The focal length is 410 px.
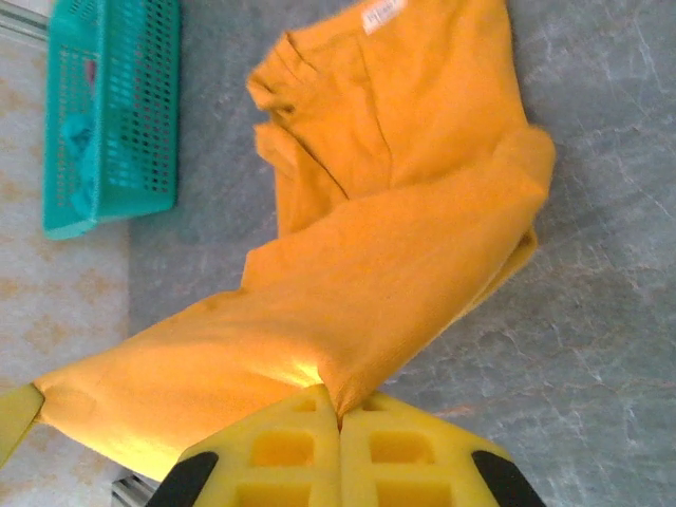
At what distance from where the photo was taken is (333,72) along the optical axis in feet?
1.075

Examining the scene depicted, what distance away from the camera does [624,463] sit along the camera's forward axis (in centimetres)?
19.7

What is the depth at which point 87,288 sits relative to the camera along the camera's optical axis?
0.668 m

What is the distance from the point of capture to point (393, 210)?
0.242m

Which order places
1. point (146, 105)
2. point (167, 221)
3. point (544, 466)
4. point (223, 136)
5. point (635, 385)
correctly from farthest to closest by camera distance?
point (167, 221), point (146, 105), point (223, 136), point (544, 466), point (635, 385)

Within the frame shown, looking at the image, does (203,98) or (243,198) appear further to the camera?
(203,98)

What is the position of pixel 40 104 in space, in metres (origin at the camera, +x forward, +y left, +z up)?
(0.643, 0.474, 0.230)

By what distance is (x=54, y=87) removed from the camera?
615 millimetres

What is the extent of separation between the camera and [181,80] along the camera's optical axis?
1.775 ft

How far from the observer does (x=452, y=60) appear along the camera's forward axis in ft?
0.836

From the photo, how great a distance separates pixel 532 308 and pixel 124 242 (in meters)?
0.689

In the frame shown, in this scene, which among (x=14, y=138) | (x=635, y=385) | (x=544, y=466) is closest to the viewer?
(x=635, y=385)

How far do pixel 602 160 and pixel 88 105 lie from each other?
0.707 meters

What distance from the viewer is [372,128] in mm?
298

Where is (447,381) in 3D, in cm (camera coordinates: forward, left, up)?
(26.3, -6.7, -8.4)

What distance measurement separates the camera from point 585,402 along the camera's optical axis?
20.9cm

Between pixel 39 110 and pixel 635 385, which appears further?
pixel 39 110

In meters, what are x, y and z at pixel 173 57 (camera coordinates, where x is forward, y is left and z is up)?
(0.532, 0.219, 0.250)

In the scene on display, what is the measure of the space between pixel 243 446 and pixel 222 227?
41.6 cm

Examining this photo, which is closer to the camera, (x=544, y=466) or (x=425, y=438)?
(x=425, y=438)

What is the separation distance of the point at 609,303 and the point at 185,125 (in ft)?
1.648

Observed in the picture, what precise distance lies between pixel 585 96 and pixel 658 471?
0.185m

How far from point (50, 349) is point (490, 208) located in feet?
2.262
